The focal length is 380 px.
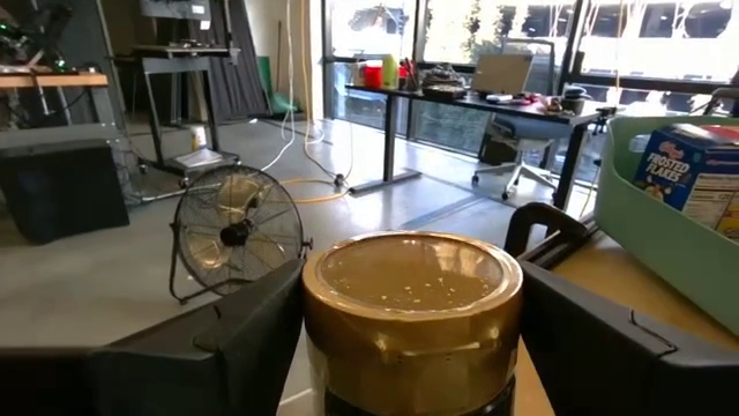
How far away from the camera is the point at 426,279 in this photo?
0.322 feet

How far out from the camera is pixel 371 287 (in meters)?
0.09

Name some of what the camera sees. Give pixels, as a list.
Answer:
- gold-lidded jar (411, 303)

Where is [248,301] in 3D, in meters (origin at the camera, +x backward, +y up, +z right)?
(-0.077, -0.018, -0.026)

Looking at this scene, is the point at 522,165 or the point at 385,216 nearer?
the point at 385,216

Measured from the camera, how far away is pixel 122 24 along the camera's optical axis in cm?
315.6

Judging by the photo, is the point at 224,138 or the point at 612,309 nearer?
the point at 612,309

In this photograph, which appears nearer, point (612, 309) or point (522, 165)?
point (612, 309)

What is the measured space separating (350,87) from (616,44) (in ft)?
6.68

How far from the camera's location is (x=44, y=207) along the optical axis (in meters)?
2.02

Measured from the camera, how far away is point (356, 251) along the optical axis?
10.8 centimetres

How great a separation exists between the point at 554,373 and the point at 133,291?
1.99 m

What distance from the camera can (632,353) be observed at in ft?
0.20

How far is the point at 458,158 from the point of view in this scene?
3745 millimetres

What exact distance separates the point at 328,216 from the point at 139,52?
1750 mm

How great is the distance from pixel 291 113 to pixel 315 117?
1.037 ft

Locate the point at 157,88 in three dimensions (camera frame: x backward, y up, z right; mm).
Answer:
(-3550, 1179, -2064)

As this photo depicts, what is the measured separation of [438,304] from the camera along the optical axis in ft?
0.29
